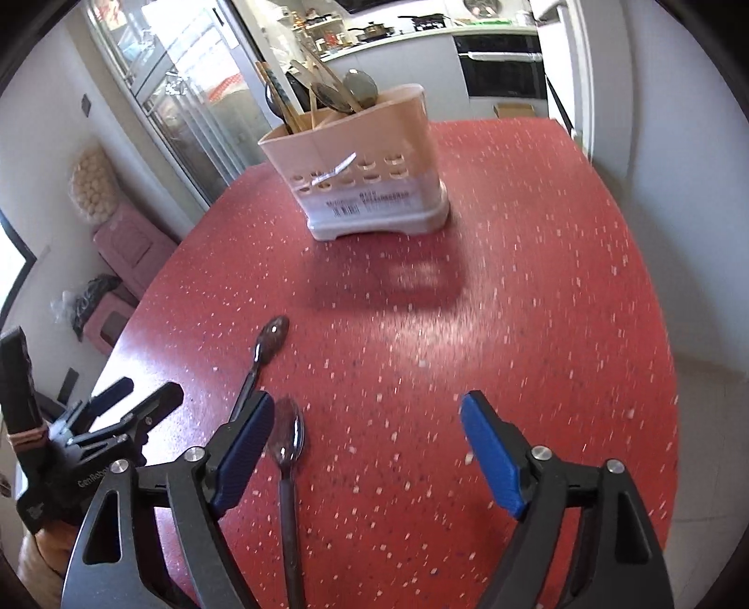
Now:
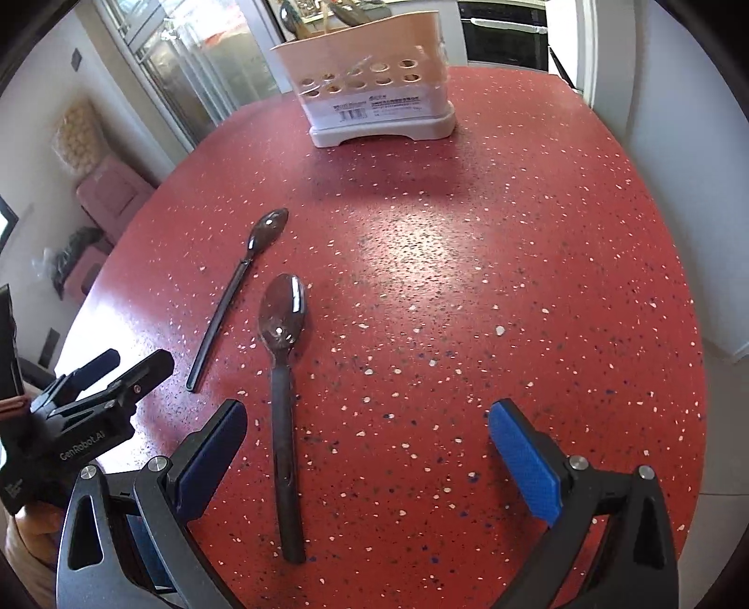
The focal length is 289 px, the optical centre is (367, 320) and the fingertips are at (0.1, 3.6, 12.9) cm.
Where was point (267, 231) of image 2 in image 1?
[271, 343]
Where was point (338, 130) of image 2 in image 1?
[333, 226]
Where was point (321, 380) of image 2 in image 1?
[319, 493]
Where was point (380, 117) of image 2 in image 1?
[372, 213]
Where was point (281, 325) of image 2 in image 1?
[284, 446]
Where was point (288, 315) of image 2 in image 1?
[290, 438]
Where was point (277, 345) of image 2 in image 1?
[282, 463]
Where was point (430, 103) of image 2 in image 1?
[421, 196]
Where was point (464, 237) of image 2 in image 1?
[447, 359]
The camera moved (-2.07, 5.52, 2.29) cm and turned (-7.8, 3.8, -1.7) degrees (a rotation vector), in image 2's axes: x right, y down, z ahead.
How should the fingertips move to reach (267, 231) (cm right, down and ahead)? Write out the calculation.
Same point in image 1: (271, 343)
Lens distortion: too large to triangulate
Depth ≈ 21.3 cm
Right of the camera ≈ -7.9 cm
Down from the camera ≈ -7.1 cm
Offset = (right, down, depth) - fingertips = (-7.9, -7.1, 21.3) - (0.1, 3.6, 12.9) = (-8.0, -10.7, 8.4) cm
Between the fingers? no
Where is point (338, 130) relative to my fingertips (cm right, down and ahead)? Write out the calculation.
Same point in image 1: (333, 226)
Lens distortion: too large to triangulate
Depth ≈ 24.7 cm
Right of the camera ≈ -2.9 cm
Down from the camera ≈ -19.3 cm
Offset = (right, down, depth) - fingertips = (-2.9, -19.3, 24.7) - (0.1, 3.6, 12.9) = (-3.0, -22.9, 11.8) cm
Between the fingers? no
